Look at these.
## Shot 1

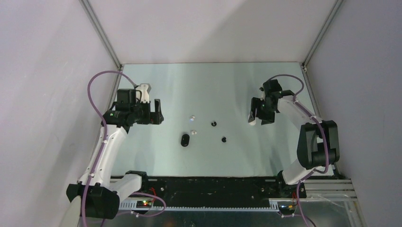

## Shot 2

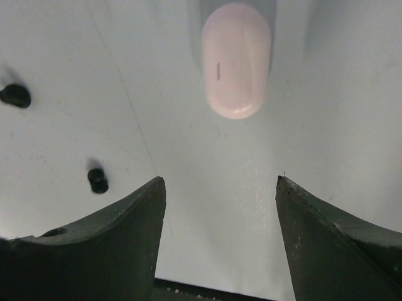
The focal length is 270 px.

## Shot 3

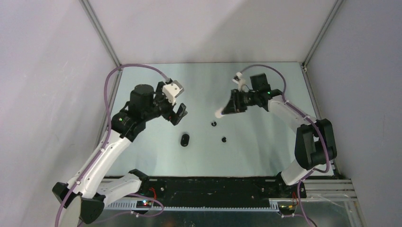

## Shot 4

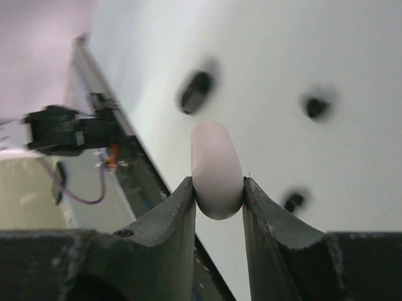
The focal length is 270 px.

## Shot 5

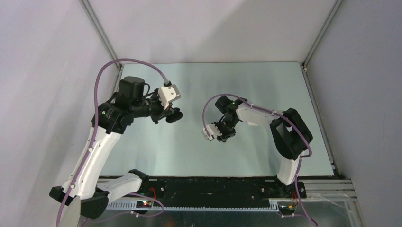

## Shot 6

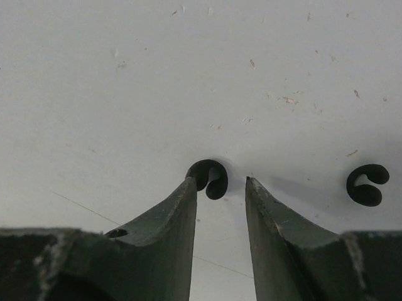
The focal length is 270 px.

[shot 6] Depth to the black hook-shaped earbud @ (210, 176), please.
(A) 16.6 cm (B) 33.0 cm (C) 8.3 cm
(A) 16.6 cm
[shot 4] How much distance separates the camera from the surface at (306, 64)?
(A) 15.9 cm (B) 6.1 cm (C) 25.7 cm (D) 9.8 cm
(C) 25.7 cm
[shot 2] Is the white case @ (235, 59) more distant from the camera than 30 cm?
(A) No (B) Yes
(A) No
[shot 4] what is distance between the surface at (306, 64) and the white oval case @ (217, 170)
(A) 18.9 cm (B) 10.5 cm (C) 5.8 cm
(A) 18.9 cm
